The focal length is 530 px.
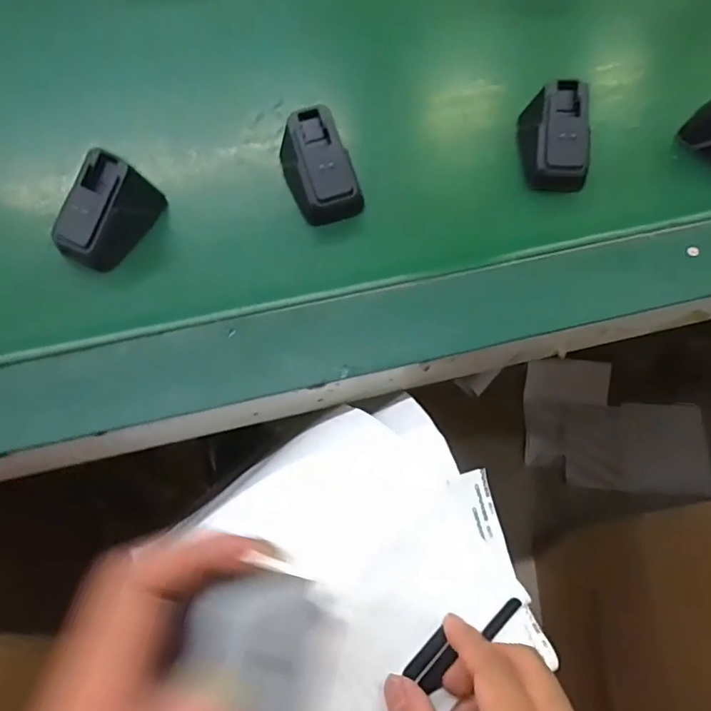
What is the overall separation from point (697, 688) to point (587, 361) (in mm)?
622

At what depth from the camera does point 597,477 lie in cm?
101.2

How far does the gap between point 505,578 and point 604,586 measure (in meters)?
0.46

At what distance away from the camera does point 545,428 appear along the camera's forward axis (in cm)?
103.6

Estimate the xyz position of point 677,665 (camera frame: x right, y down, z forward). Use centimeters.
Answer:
(33.5, 32.3, 55.4)

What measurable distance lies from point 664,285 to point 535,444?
72.4 centimetres

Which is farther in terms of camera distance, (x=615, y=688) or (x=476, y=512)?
(x=615, y=688)

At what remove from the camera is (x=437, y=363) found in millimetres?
327

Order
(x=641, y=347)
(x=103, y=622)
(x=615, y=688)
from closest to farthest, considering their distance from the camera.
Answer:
(x=103, y=622) → (x=615, y=688) → (x=641, y=347)

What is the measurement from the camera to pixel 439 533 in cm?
30.4

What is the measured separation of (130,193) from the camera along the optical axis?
0.33 metres

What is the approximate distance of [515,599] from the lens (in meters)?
0.30

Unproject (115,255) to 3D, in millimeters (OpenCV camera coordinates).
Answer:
(-151, -62, 334)

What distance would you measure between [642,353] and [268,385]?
912mm

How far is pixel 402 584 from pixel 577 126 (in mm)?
309

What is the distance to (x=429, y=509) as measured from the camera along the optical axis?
0.31 m

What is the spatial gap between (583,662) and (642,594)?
168 mm

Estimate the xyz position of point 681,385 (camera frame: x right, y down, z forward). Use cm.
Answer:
(61.0, 5.7, 99.8)

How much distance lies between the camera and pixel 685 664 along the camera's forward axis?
0.54m

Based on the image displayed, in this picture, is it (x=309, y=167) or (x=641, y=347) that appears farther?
(x=641, y=347)

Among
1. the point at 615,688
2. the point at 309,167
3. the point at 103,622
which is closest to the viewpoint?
the point at 103,622

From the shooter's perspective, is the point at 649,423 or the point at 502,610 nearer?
the point at 502,610

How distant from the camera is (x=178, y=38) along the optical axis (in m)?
0.65
